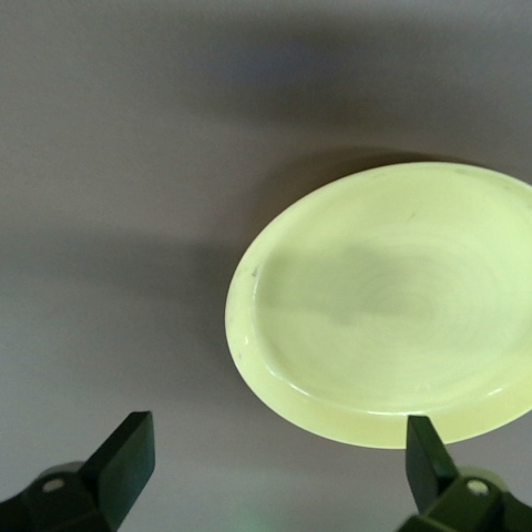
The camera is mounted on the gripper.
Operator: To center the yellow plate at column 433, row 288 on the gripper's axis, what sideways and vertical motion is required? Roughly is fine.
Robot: Right: 0.07 m, then up: 0.04 m.
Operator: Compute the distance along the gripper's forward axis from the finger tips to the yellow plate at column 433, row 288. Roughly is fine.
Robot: 0.06 m.
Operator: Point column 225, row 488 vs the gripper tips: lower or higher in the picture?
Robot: Lower.
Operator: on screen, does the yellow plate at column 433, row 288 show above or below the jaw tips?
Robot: Above.
